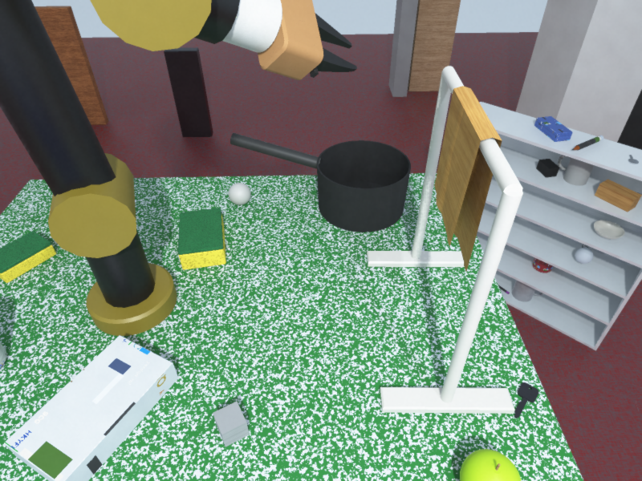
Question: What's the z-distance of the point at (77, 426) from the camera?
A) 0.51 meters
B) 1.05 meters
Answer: A

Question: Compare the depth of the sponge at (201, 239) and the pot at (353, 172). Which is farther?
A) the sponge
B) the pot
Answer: B

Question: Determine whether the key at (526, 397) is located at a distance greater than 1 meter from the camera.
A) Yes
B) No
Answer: B

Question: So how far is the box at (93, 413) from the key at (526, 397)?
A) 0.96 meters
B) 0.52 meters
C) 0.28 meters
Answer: B

